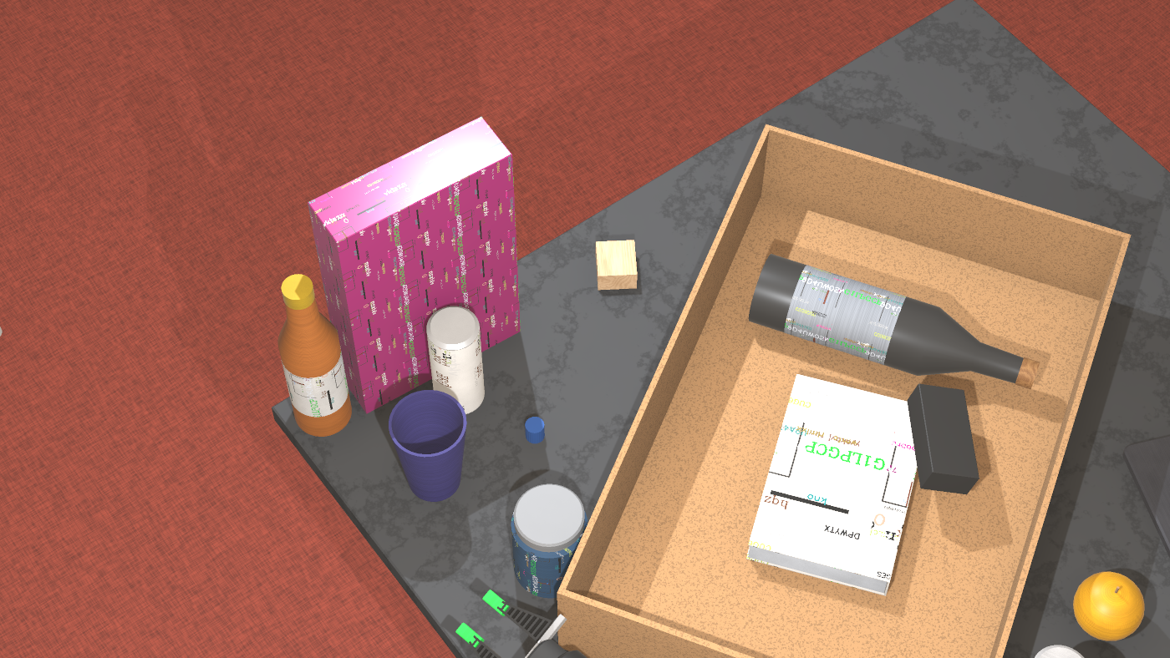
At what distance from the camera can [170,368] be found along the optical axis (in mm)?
3225

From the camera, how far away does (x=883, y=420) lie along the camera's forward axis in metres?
2.055

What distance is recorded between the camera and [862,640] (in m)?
1.953

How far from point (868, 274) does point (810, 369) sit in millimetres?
143

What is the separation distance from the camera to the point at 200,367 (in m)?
3.226

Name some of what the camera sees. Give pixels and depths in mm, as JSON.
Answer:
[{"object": "cup", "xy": [429, 434], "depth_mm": 2035}, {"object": "box", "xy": [943, 439], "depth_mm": 1999}]

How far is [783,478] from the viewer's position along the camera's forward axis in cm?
201.7

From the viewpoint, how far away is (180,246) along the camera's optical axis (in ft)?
11.016

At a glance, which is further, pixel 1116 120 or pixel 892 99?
pixel 1116 120

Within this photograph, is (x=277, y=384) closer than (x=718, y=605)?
No

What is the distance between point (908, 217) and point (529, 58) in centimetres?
151.8

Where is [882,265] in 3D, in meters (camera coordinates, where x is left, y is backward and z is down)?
(-0.327, -2.199, -0.069)

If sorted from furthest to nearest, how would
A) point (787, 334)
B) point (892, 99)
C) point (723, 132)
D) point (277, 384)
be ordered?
point (723, 132) → point (277, 384) → point (892, 99) → point (787, 334)

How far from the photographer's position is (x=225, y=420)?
3171 mm

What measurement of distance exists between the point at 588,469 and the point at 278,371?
1.265 metres

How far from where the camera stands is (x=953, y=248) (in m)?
2.198

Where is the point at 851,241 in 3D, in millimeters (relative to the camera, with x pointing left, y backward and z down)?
(-295, -2217, -97)

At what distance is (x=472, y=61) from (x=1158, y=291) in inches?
66.26
